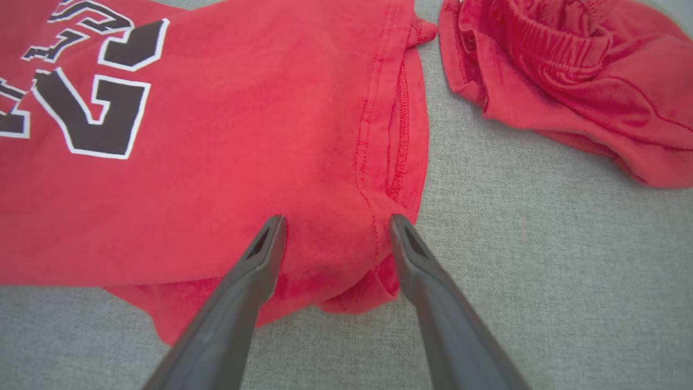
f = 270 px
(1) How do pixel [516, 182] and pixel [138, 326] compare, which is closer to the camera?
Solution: Pixel [138, 326]
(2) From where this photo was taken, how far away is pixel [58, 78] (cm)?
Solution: Roughly 12.7 cm
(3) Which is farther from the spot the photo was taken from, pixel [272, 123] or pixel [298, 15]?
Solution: Pixel [298, 15]
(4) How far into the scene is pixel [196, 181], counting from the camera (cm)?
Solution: Roughly 12.4 cm
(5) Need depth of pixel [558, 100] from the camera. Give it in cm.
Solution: Roughly 14.3 cm
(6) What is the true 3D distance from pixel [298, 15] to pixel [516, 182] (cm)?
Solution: Roughly 15.3 cm
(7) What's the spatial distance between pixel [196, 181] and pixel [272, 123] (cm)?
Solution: Roughly 4.5 cm
